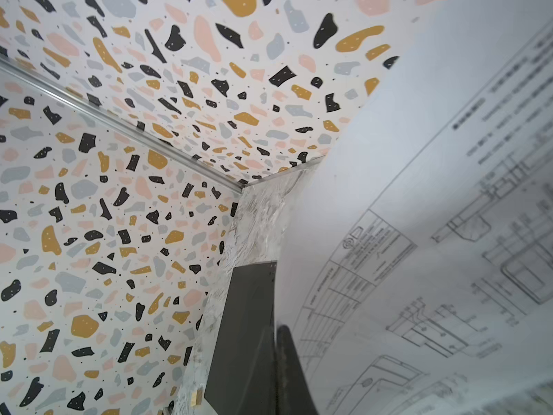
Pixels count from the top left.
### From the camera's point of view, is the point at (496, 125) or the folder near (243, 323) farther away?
the folder near (243, 323)

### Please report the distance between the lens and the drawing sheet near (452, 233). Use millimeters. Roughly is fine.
104 mm

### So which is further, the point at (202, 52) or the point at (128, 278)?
the point at (128, 278)

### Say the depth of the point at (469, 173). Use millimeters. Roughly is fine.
94 mm

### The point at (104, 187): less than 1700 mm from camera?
yes

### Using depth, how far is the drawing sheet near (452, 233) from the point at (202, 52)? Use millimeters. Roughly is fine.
466 mm

